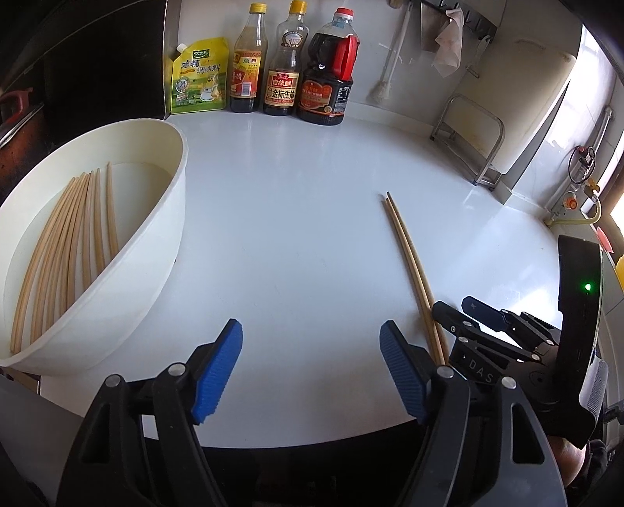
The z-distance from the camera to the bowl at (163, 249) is 5.4 in.
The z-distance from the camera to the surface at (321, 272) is 8.3 in.
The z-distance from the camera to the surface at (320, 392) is 5.8 in.
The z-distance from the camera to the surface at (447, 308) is 7.0 in.
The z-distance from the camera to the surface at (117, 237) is 6.3 in.
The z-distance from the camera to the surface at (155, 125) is 7.3 in.
